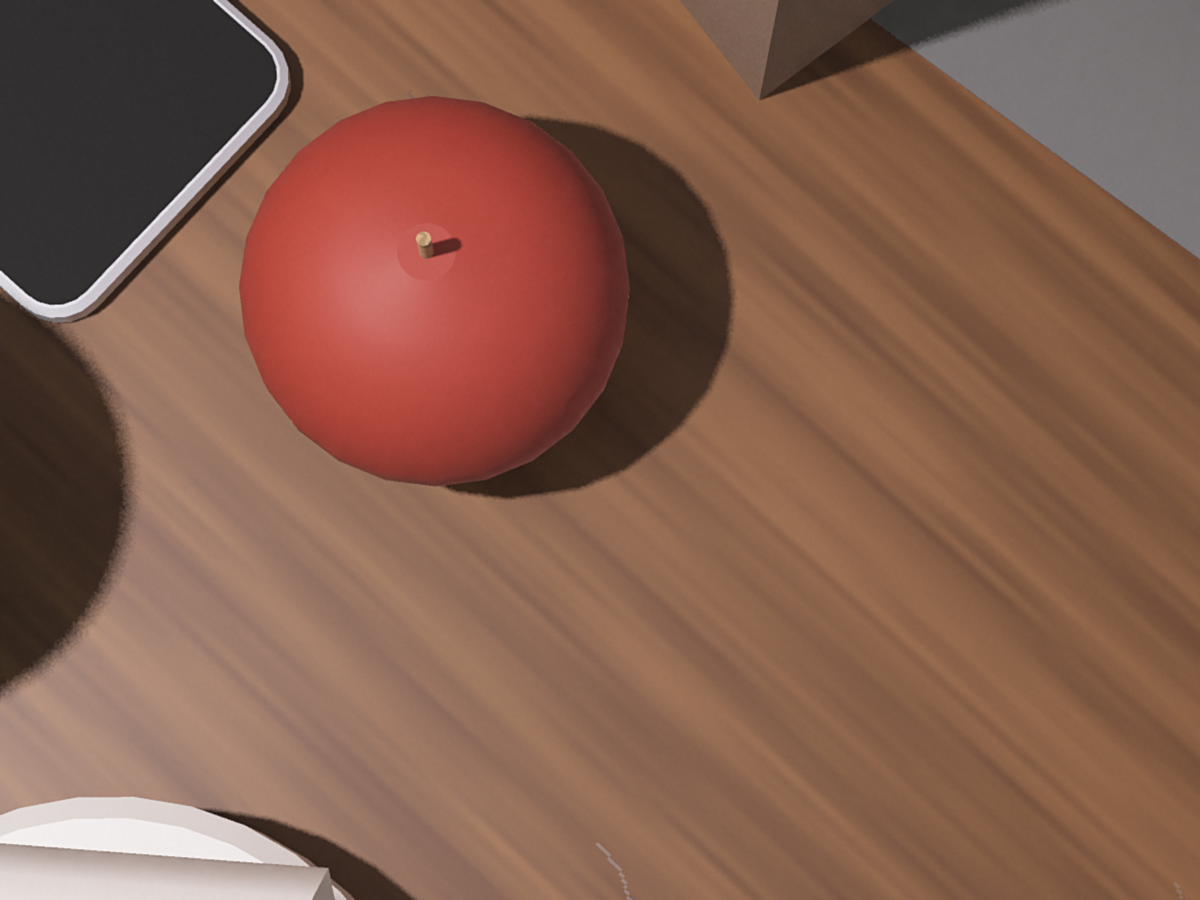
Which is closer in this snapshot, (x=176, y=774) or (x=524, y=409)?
(x=524, y=409)

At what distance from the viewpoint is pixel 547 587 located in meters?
0.618

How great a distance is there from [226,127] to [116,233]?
29 millimetres

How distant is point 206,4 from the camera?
0.628 metres

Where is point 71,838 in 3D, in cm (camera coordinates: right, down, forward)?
(-9.4, 6.9, 57.5)

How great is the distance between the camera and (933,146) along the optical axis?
0.632 metres

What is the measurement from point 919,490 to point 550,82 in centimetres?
10.8

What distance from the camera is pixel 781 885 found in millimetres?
609

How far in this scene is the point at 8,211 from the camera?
0.621m

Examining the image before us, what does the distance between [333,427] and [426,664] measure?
2.44 inches

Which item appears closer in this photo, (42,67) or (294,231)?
(294,231)

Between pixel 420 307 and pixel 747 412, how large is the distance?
8.8cm

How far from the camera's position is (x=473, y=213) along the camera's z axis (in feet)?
1.849

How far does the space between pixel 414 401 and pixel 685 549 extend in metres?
0.078

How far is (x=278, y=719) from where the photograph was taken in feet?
2.014

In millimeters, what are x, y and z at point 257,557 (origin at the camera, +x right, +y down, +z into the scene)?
(-66, 21, 619)

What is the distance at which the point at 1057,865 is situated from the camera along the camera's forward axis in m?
0.610

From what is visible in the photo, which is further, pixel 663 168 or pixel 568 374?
pixel 663 168

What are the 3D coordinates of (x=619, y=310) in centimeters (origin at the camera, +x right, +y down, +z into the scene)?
(0.4, -2.5, 58.4)

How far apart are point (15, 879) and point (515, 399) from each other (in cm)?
18.9

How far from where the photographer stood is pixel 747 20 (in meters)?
0.598
